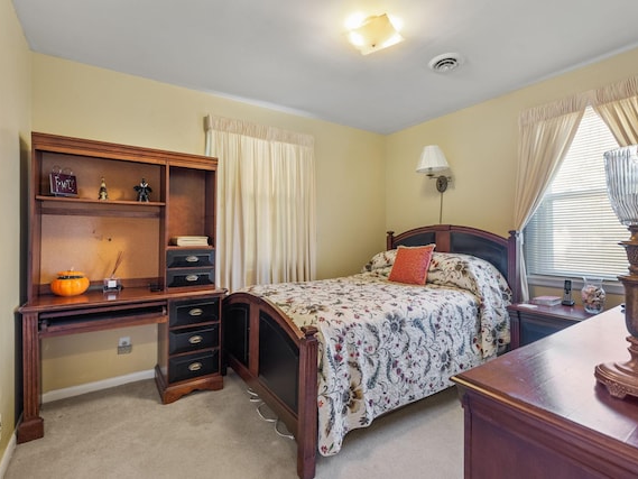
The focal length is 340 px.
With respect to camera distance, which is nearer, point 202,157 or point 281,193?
point 202,157

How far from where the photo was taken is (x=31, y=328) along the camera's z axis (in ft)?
7.16

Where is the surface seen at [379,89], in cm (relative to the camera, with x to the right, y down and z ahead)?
(58, -142, 316)

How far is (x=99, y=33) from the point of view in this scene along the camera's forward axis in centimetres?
239

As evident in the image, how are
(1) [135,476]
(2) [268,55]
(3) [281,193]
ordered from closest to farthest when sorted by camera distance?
(1) [135,476] → (2) [268,55] → (3) [281,193]

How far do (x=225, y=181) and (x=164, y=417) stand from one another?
2.04 metres

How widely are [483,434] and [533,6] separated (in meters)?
2.37

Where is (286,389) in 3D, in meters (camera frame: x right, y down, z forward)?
(-0.19, 0.90, 2.03)

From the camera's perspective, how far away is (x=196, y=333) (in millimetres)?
2731

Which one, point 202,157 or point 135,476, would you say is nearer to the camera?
point 135,476

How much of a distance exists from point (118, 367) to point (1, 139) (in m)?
1.92

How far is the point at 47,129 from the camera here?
2.66 meters

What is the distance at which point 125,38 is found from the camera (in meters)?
2.44

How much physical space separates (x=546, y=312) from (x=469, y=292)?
0.56 metres

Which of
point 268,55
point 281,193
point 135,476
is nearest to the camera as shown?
point 135,476

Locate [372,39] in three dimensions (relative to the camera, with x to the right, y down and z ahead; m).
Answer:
(0.36, -1.32, 2.21)

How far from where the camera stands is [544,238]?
2970 millimetres

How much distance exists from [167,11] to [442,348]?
287 centimetres

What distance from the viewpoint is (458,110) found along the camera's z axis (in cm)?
361

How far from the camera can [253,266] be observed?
3.48m

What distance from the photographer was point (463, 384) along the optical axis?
34.3 inches

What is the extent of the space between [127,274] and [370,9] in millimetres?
2752

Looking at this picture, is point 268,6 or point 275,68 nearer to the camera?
point 268,6
